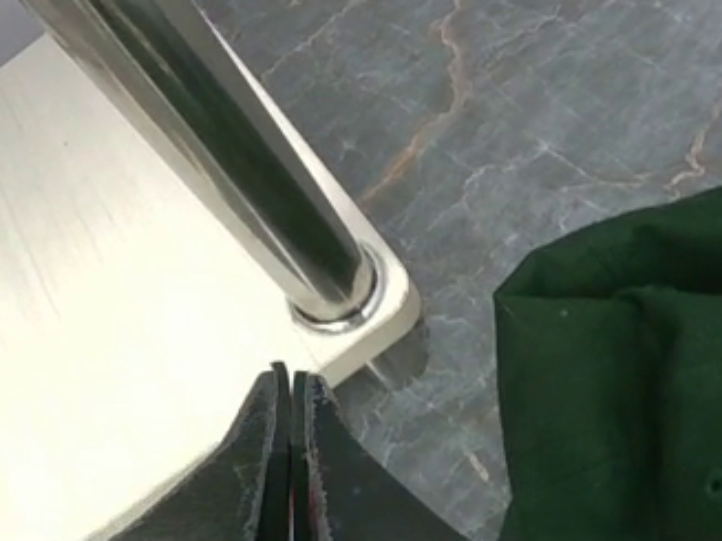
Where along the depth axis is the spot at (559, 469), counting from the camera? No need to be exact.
The camera is 23 centimeters from the spot at (559, 469).

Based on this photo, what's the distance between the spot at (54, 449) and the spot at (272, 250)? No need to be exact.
Approximately 10 centimeters.

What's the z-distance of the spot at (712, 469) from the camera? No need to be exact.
Approximately 21 centimeters.

